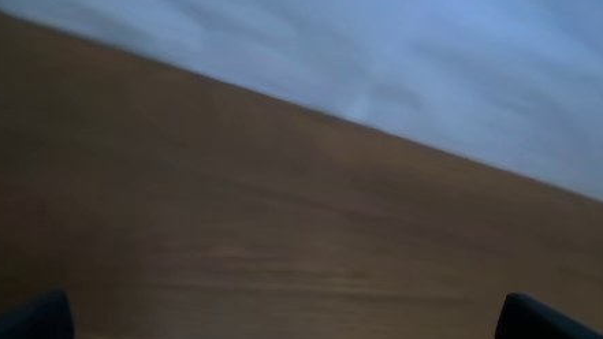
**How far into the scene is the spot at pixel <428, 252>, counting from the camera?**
62.3 centimetres

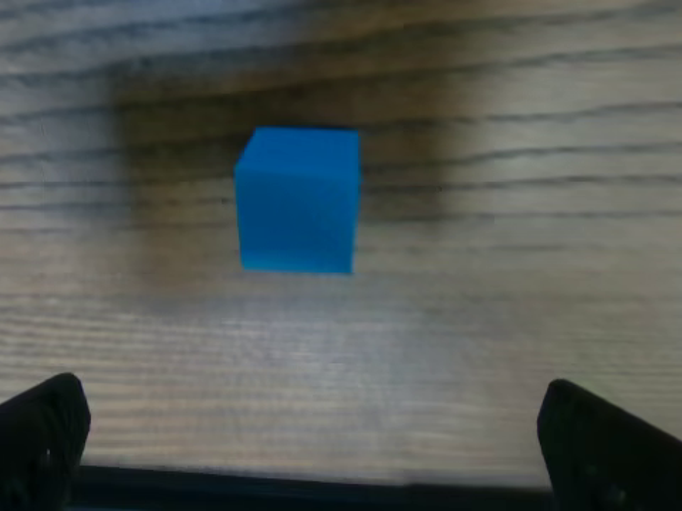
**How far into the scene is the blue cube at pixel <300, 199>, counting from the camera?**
9.6 centimetres

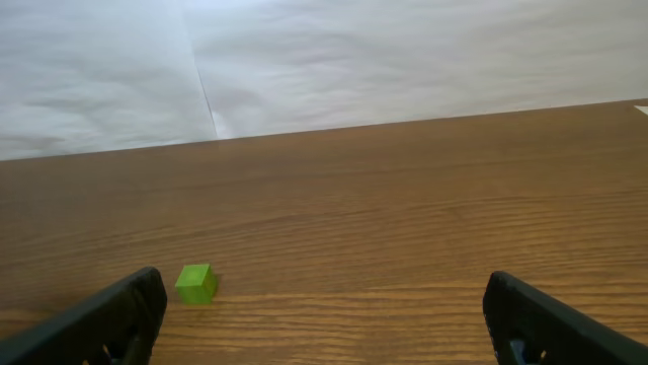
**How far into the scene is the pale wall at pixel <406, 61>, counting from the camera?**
57.6 centimetres

